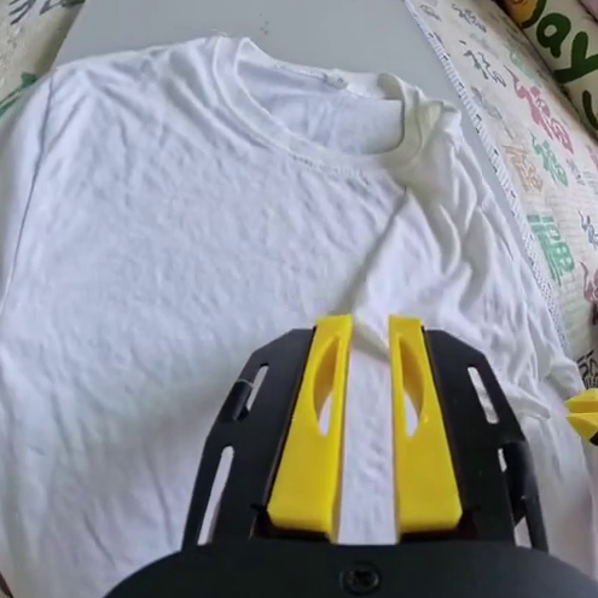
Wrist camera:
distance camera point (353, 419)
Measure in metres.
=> 0.20m
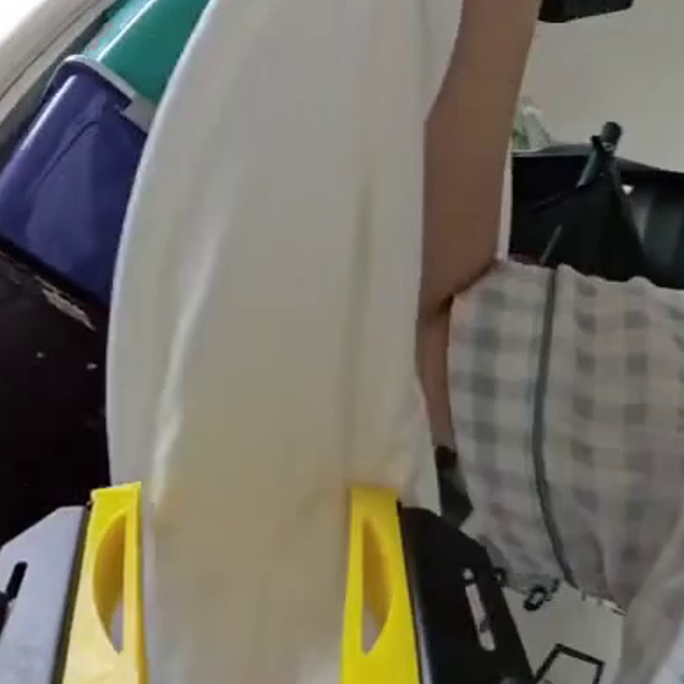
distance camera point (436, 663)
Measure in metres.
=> 0.07m
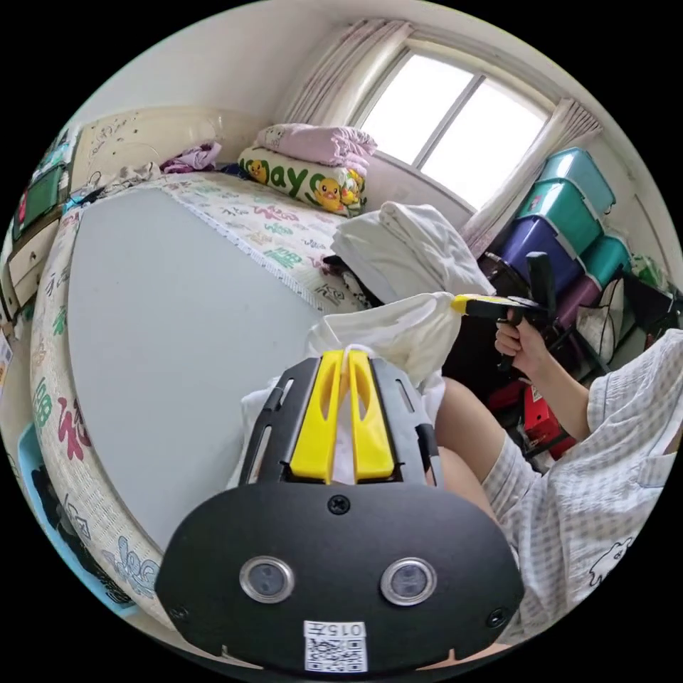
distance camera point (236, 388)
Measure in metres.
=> 0.26m
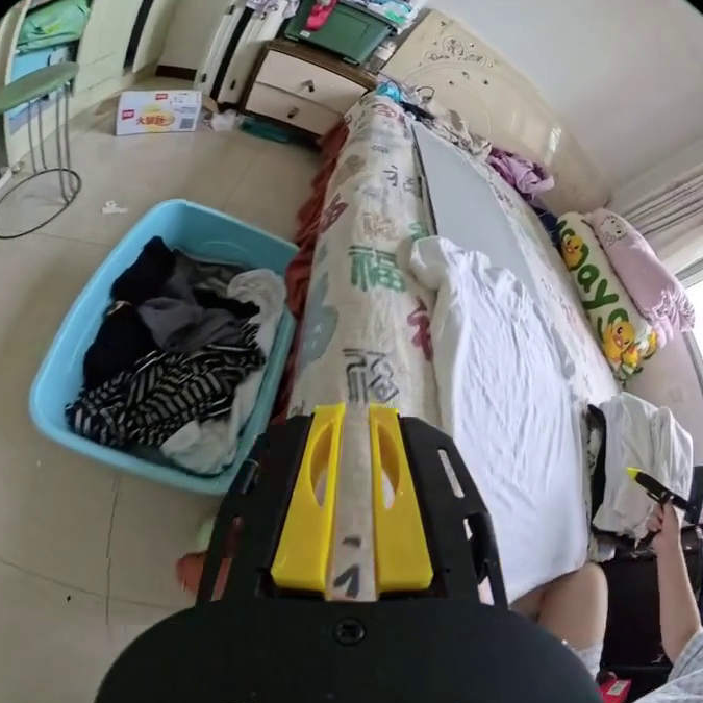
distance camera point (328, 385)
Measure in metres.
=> 0.37m
